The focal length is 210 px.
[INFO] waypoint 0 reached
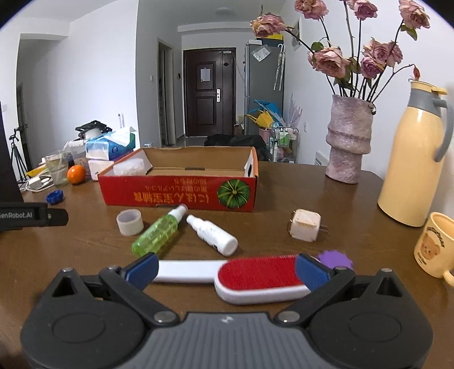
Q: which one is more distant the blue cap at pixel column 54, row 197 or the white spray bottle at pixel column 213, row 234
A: blue cap
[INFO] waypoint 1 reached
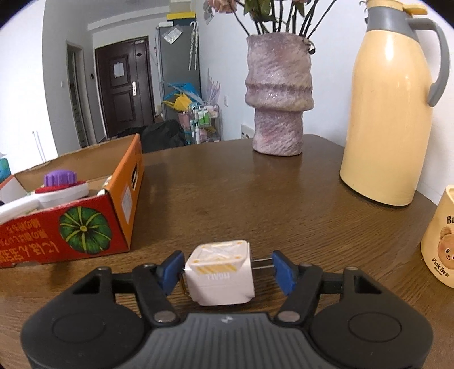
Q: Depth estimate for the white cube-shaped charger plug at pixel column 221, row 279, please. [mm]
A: 116
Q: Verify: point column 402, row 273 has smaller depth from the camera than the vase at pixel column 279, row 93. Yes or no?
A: yes
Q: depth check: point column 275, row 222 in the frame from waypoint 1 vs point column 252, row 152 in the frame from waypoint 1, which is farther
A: point column 252, row 152 in the frame from waypoint 1
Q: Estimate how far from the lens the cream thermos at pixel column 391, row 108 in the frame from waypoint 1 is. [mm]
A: 185
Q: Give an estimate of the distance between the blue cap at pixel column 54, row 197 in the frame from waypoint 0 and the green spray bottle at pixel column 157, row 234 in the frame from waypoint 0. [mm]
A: 380
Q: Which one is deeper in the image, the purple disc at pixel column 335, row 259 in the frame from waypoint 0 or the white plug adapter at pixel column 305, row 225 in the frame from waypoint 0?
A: white plug adapter
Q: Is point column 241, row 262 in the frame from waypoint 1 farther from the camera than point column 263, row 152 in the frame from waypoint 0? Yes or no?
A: no
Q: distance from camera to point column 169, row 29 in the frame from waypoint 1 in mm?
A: 1961
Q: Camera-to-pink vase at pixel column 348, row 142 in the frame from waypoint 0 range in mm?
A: 473
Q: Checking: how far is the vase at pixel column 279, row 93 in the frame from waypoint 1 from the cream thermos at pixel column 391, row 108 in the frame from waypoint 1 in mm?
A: 195
